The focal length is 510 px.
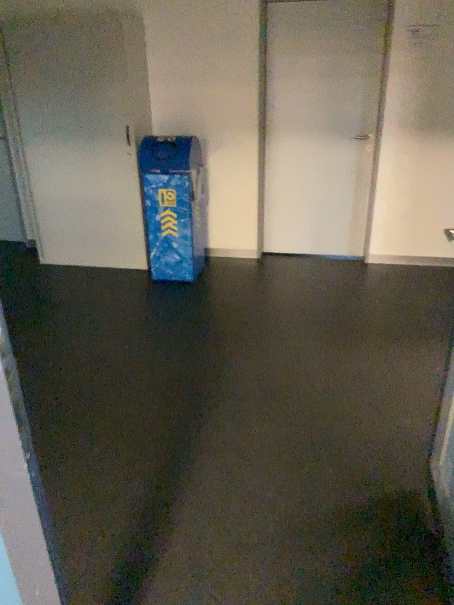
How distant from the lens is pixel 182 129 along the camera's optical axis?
13.8 ft

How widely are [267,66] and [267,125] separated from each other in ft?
1.46

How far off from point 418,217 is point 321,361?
6.26 feet

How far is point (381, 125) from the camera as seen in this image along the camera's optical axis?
12.8ft

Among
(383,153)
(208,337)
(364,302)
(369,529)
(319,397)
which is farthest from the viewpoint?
(383,153)

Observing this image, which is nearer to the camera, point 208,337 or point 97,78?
point 208,337

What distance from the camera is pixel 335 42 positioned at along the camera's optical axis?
12.6 feet

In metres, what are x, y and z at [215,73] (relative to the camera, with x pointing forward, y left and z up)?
(3.97, 0.08, 1.75)

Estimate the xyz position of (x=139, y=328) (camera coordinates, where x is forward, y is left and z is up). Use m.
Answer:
(3.31, 0.56, -0.21)

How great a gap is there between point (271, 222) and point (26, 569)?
3809 millimetres

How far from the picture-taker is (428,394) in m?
2.57

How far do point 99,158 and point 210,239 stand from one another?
115 cm

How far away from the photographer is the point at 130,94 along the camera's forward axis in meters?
3.74

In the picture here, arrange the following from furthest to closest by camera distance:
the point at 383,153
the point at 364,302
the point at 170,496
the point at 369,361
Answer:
the point at 383,153 → the point at 364,302 → the point at 369,361 → the point at 170,496

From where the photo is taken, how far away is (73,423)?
7.87ft

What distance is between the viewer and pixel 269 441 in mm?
2264

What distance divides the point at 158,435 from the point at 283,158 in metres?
2.78

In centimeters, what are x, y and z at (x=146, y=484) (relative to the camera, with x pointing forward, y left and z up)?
(203, 32, -76)

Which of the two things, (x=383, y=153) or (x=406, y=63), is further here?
(x=383, y=153)

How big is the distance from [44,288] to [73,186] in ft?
2.85

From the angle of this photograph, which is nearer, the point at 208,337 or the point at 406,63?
the point at 208,337

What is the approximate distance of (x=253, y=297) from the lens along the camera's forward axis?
3713 mm

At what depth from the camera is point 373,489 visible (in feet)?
6.51
